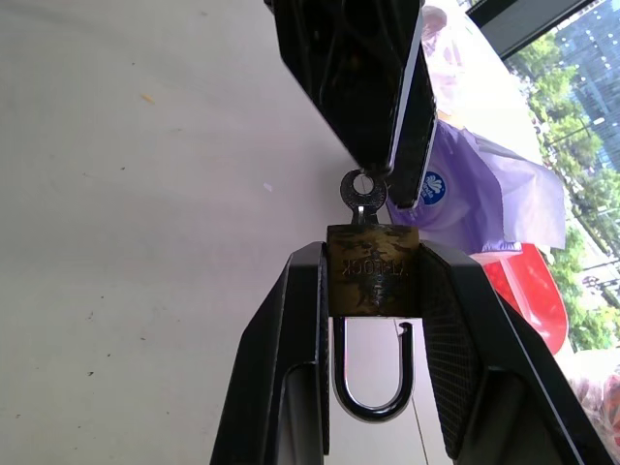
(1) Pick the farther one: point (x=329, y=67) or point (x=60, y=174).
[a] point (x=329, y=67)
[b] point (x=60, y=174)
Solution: b
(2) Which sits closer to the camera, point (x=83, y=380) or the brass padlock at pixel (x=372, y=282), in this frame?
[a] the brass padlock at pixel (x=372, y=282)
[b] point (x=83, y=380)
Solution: a
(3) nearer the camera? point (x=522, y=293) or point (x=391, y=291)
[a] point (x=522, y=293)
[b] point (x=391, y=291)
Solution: b
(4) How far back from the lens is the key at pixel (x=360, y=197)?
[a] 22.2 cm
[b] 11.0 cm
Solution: b
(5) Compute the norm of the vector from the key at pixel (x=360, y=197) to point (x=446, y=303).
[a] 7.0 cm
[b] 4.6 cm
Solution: b
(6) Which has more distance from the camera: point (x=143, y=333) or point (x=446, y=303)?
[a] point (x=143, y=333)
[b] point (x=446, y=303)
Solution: a
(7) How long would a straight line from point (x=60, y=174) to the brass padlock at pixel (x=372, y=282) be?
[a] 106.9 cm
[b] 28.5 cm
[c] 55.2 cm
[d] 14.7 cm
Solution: d
